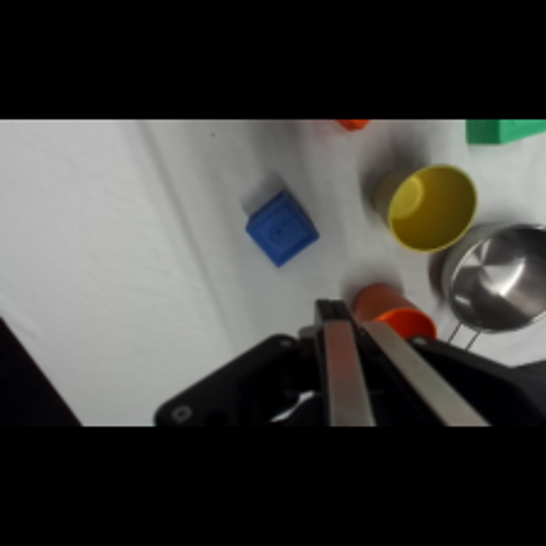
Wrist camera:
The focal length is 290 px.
<question>How wide is the blue cube, so I know how far to open the claw? Answer in cm. Round it.</question>
<answer>Probably around 6 cm.</answer>
<question>Guess how far the yellow cup is from the lens. Answer in cm. Round it.</question>
<answer>I'd estimate 33 cm.</answer>
